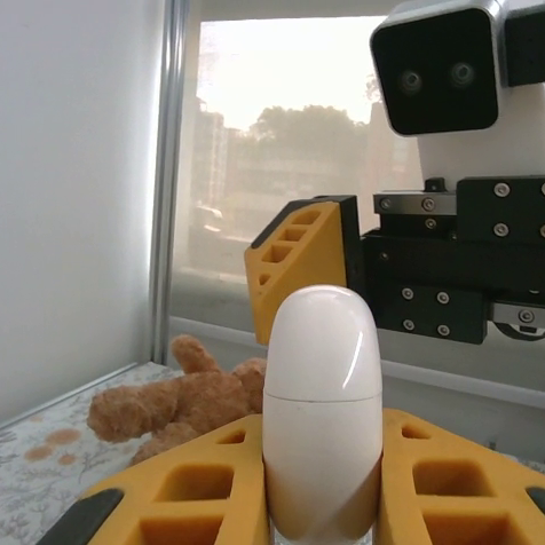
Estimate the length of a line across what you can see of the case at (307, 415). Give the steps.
True span ≈ 1.9 cm
Edges: (263, 415), (381, 415)
Span in pixels = 381 − 263 = 118 px
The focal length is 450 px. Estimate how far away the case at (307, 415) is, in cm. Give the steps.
Distance = focal length × true span ÷ span in pixels = 450 × 1.9 ÷ 118 = 7.2 cm
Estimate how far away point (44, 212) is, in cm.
66.4
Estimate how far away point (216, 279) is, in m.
0.914
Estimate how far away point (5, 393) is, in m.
0.652
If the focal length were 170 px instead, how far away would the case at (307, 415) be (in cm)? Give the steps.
Distance = focal length × true span ÷ span in pixels = 170 × 1.9 ÷ 118 = 2.7 cm
